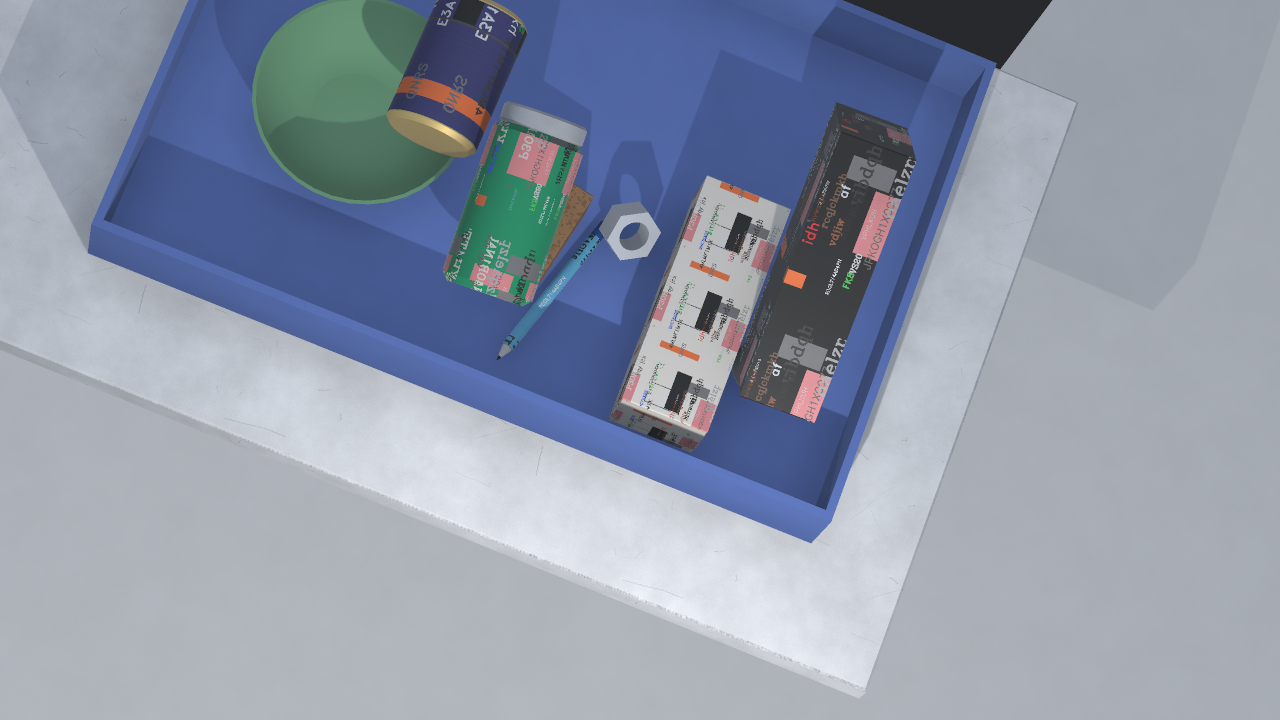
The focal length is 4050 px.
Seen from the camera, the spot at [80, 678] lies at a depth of 3.92 m.
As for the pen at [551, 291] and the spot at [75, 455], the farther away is the spot at [75, 455].
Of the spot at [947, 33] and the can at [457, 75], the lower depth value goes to the can at [457, 75].
